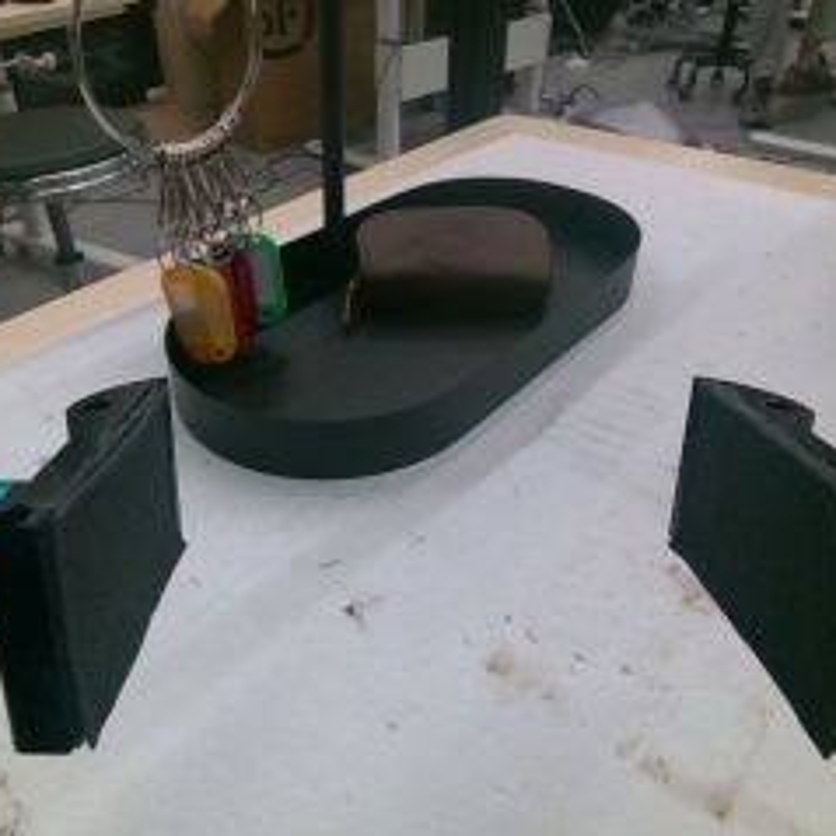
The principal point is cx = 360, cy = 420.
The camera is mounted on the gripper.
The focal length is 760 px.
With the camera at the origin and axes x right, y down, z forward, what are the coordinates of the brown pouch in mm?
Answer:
(51, -86, 409)
